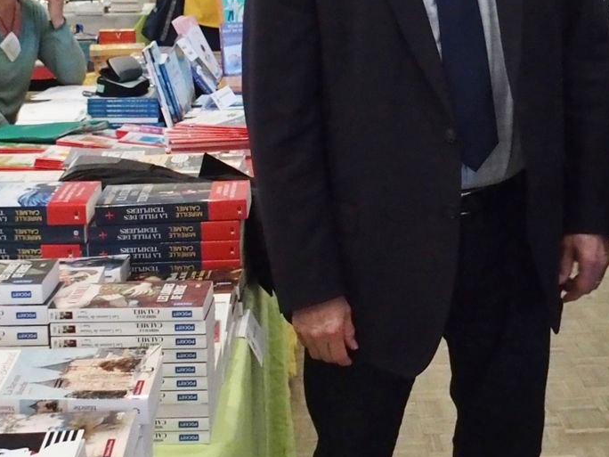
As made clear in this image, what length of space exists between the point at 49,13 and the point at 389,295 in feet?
9.66

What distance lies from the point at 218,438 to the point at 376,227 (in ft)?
1.28

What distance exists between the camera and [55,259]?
1.93 m

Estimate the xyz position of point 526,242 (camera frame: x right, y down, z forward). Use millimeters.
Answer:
(350, 22, 2024)

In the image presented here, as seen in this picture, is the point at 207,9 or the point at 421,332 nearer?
the point at 421,332

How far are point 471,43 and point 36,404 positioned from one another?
0.84m

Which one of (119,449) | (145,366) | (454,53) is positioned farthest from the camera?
(454,53)

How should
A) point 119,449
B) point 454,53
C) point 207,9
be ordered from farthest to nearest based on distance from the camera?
point 207,9 > point 454,53 > point 119,449

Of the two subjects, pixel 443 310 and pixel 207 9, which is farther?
pixel 207 9

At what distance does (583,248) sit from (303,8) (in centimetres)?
59

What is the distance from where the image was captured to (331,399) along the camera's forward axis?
2.12 meters

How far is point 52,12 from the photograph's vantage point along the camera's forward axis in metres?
4.56

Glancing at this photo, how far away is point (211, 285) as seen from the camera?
73.0 inches

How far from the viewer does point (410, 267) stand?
191cm

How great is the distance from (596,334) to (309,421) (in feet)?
3.76

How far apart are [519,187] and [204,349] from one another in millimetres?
593

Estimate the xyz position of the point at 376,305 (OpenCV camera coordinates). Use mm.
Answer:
(108, 114, 1945)

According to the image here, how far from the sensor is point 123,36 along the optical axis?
18.2 ft

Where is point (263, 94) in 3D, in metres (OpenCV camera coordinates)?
(-0.06, -0.20, 1.88)

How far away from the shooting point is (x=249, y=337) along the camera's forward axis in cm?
207

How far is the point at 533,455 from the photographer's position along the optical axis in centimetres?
218

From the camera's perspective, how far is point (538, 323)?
2.08m

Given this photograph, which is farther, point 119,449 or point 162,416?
point 162,416
